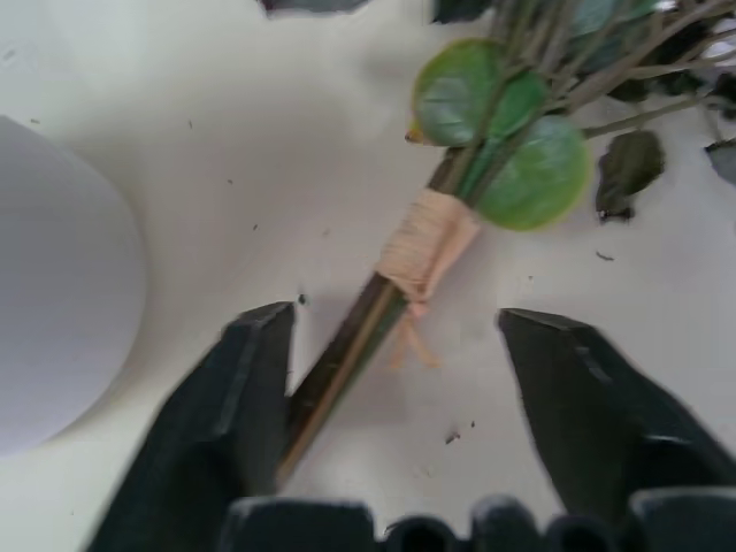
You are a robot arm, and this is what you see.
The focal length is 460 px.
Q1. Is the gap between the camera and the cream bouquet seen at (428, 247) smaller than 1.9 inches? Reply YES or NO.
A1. NO.

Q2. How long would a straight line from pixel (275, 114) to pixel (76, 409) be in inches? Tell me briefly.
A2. Close to 3.7 inches.

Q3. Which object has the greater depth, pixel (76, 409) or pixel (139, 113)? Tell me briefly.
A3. pixel (139, 113)

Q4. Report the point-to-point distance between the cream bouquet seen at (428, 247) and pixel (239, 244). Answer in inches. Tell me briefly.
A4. Estimated: 2.2 inches.

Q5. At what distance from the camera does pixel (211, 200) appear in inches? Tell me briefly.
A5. 5.0 inches from the camera.

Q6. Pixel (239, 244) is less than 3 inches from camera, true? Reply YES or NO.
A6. NO.

